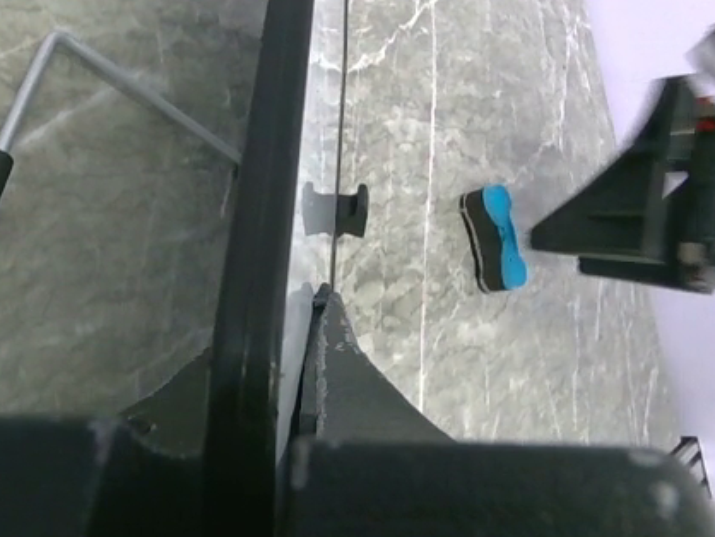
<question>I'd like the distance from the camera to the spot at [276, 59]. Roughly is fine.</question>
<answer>roughly 79mm</answer>
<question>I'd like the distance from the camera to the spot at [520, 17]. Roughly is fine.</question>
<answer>roughly 620mm</answer>
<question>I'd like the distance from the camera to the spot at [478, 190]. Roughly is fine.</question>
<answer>roughly 464mm</answer>
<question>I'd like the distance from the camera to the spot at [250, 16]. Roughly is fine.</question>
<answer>roughly 332mm</answer>
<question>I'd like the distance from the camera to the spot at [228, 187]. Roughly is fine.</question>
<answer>roughly 303mm</answer>
